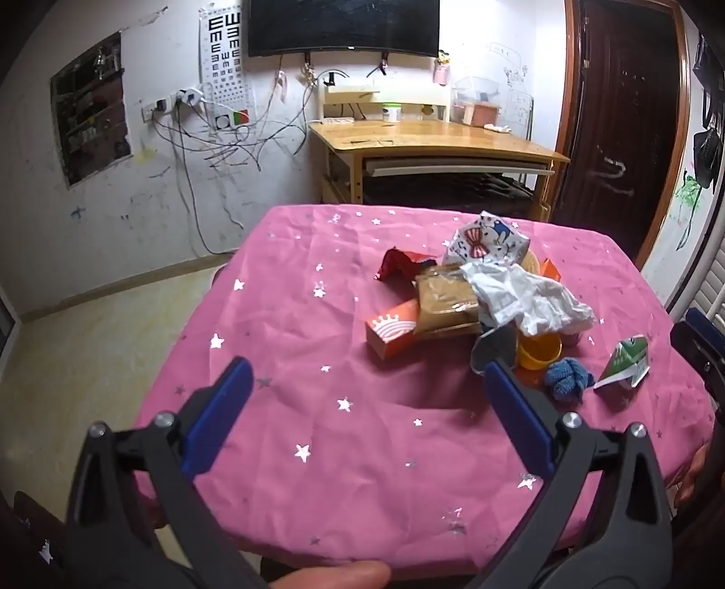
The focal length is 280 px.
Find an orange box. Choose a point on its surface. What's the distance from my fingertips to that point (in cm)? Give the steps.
Where the fingertips would meet: pixel (366, 359), depth ~ 13.1 cm
Orange box: pixel (389, 332), depth ~ 18.4 cm
Forward = object depth - fingertip depth = 18.4 - 13.1 = 5.3 cm
Right of the fingertips ~ 1.5 cm
Down from the fingertips ~ -0.4 cm
Total distance = sqrt(forward**2 + right**2 + down**2) = sqrt(5.3**2 + 1.5**2 + (-0.4)**2) = 5.5 cm
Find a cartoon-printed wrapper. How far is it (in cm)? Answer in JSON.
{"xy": [487, 238], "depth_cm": 23.6}
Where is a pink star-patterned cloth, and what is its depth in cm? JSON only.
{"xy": [351, 455], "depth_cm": 14.0}
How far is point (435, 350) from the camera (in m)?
0.199
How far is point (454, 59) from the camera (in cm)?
113.9
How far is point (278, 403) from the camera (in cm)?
16.5
